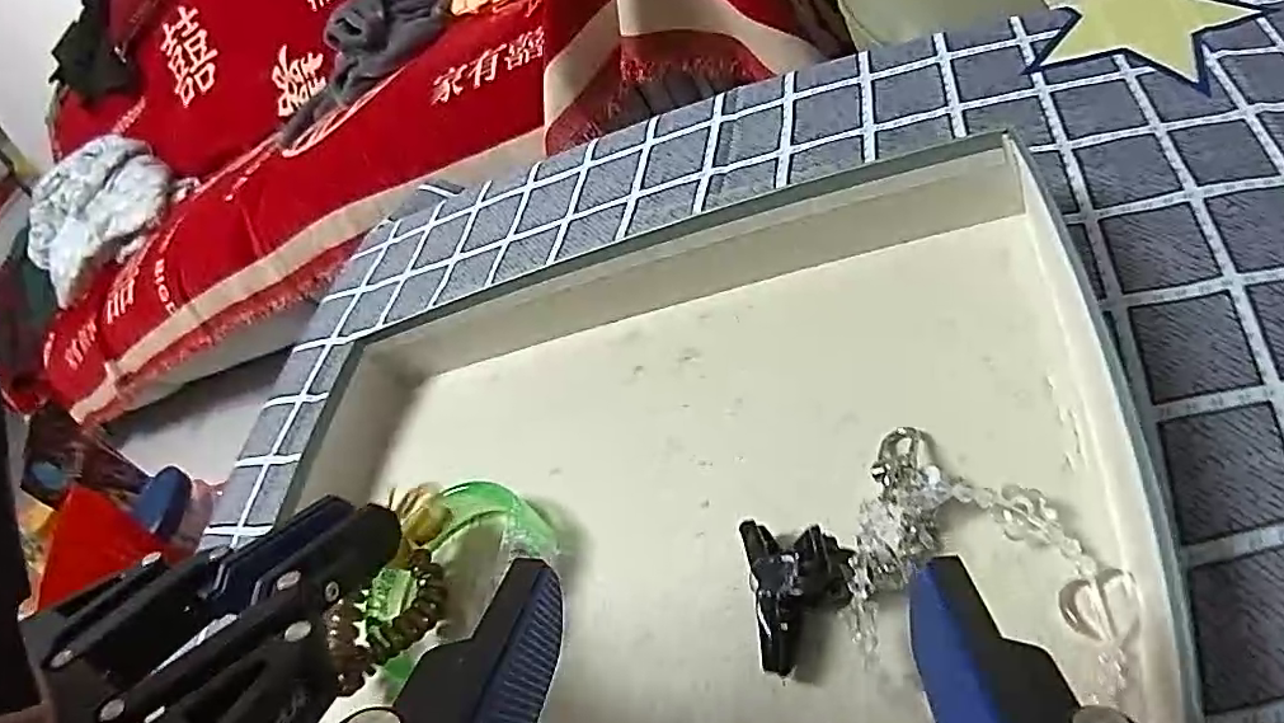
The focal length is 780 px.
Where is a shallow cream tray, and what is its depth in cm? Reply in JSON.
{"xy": [686, 380], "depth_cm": 26.8}
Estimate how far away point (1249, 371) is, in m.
0.182
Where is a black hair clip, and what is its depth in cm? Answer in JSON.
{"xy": [805, 576], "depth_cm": 18.3}
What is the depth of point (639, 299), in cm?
29.8
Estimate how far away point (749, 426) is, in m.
0.243
